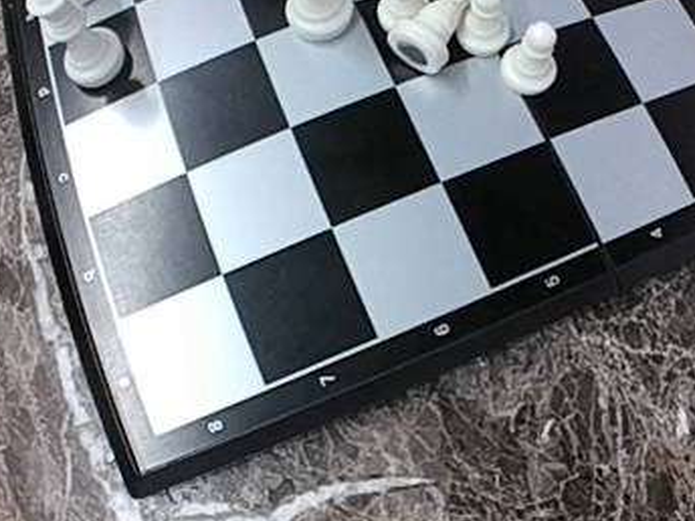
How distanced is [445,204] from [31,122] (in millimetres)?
129

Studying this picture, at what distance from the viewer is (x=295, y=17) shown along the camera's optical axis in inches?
7.53

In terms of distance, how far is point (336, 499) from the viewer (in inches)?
7.17

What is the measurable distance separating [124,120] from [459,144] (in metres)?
0.10

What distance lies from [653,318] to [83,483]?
174mm

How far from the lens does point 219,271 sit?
0.18 metres

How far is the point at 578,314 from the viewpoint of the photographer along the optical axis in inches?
7.41

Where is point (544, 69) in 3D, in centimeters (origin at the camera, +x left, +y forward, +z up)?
(-5.3, 18.0, 5.3)

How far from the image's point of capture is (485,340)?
174 millimetres

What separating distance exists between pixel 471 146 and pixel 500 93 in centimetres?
1.8

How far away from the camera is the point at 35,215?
209 millimetres

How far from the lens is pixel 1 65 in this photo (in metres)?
0.23

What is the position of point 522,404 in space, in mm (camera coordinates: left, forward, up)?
(-48, 184, -40)

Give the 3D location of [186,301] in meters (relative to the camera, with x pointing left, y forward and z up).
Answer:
(0.043, 0.181, -0.011)

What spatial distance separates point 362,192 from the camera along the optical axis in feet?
0.60

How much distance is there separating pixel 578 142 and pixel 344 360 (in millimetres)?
87

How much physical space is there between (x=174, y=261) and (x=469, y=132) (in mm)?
88

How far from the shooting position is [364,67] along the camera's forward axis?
0.19m

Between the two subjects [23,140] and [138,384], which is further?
[23,140]

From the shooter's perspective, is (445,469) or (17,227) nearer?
(445,469)
